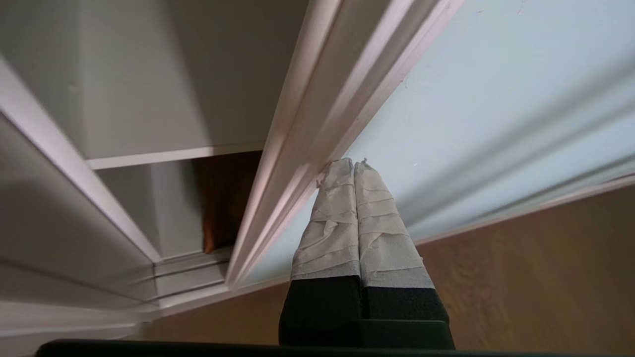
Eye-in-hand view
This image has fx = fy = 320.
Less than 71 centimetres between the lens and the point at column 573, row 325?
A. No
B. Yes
A. No
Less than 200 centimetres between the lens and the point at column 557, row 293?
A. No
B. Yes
B. Yes
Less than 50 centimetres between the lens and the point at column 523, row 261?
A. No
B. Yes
A. No
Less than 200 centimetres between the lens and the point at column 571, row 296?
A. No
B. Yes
B. Yes
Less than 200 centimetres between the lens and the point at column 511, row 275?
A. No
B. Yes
B. Yes
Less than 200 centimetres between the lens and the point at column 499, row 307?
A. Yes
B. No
A. Yes
